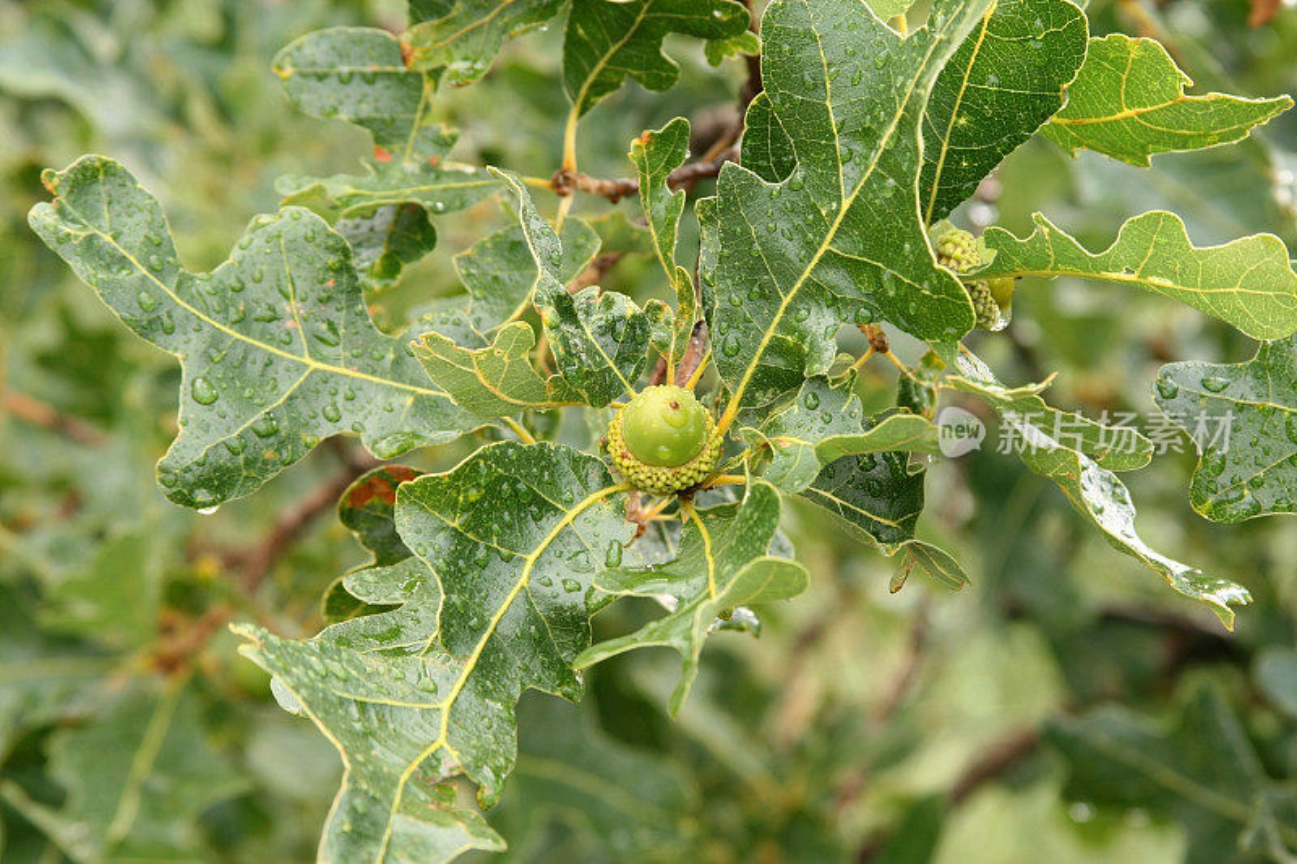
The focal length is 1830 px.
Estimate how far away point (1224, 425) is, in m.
0.28
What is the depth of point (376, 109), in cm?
30.9
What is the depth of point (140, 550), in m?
0.39
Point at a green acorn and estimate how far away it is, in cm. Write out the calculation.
Pixel: (663, 441)
Opposite edges: (608, 433), (719, 448)
Span in pixels = √((719 - 608)² + (448 - 433)²) = 112 px
Actual span ≈ 1.5 cm
Distance from the camera = focal length × actual span / span in pixels = 1830 × 1.5 / 112 = 24.5 cm
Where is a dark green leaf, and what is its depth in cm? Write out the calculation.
Pixel: (247, 336)
Opposite edges: (46, 180), (406, 449)
Span in pixels = √((406 - 46)² + (449 - 180)²) = 449 px
Actual span ≈ 6.6 cm
Distance from the camera = focal length × actual span / span in pixels = 1830 × 6.6 / 449 = 26.9 cm
